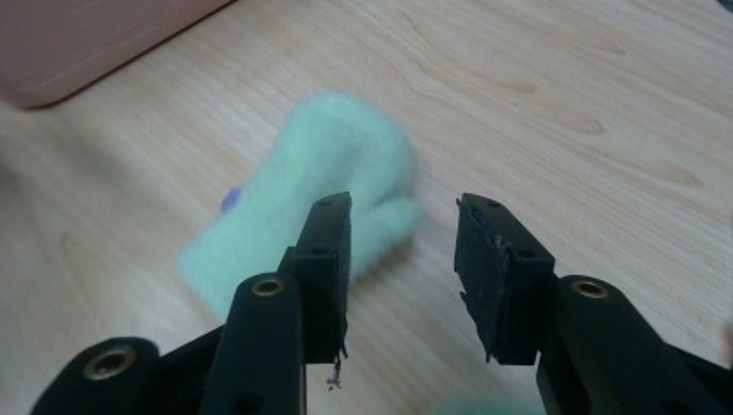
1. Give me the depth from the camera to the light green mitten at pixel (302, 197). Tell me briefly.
Roughly 16.3 cm from the viewpoint.
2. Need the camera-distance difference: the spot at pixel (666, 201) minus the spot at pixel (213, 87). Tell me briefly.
Around -3.6 cm, I think.
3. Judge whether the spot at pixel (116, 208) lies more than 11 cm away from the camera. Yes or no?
yes
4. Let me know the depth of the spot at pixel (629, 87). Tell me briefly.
About 21.8 cm.
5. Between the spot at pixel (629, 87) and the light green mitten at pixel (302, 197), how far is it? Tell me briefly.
Looks like 19.5 cm.
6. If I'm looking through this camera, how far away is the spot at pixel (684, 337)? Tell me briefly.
Somewhere near 15.5 cm.
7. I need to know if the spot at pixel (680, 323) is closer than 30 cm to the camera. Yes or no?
yes
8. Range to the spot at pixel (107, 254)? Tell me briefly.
Roughly 17.3 cm.
